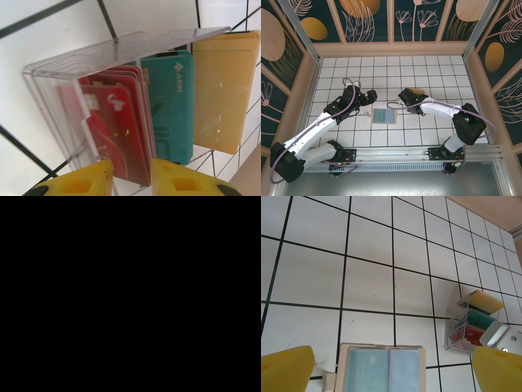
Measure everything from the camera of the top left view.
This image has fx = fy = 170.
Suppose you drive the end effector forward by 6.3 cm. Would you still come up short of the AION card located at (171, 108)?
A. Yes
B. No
B
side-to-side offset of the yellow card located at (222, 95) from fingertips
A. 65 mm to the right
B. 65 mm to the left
A
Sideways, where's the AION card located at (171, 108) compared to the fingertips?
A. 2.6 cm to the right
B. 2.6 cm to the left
A
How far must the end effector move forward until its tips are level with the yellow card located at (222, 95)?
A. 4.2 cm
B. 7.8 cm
A
